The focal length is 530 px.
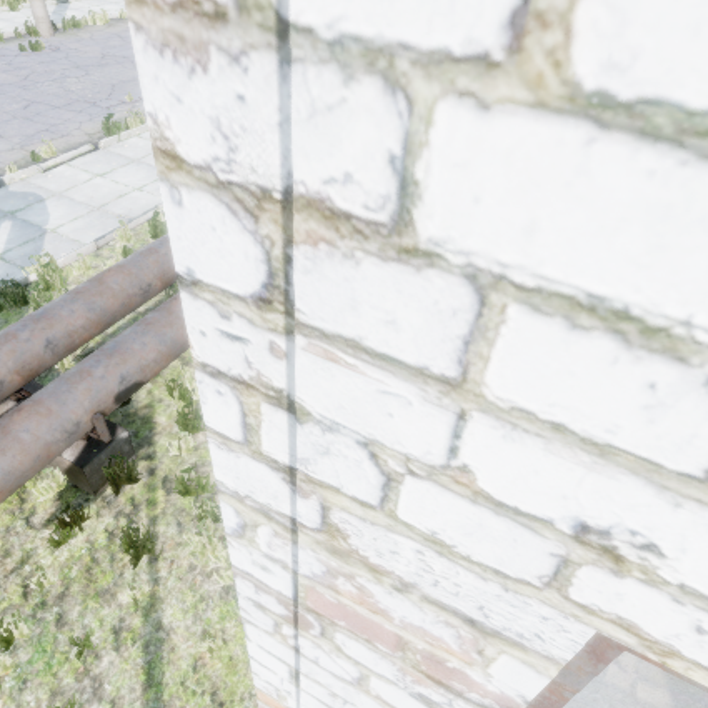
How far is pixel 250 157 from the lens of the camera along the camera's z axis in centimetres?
88

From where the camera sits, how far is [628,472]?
2.90 feet

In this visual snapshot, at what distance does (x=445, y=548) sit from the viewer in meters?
1.29

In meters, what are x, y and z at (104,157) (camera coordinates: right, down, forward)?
(-5.41, -4.27, 11.80)

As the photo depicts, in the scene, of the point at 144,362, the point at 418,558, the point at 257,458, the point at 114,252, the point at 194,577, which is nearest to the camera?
the point at 418,558

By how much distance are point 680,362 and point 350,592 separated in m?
1.30

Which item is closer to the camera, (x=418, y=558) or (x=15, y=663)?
(x=418, y=558)

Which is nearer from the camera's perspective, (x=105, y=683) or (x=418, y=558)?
(x=418, y=558)

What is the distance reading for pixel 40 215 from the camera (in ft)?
32.3

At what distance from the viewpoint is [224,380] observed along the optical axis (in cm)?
132

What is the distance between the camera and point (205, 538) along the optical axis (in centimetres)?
513

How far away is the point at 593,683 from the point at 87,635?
4107 mm

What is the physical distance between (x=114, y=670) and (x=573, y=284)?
17.2ft

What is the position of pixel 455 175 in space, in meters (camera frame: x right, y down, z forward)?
(0.14, -0.25, 0.73)

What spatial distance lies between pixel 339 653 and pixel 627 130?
6.80 feet

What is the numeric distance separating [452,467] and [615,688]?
13.0 ft

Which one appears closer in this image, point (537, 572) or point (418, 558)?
point (537, 572)

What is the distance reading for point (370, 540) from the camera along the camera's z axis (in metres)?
1.44

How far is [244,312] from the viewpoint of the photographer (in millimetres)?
1129

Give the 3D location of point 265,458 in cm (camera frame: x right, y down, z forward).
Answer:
(-24, 28, 145)

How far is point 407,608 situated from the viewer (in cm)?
157

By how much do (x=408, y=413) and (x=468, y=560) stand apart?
1.50ft

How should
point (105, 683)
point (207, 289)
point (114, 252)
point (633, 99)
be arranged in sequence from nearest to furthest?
1. point (633, 99)
2. point (207, 289)
3. point (105, 683)
4. point (114, 252)
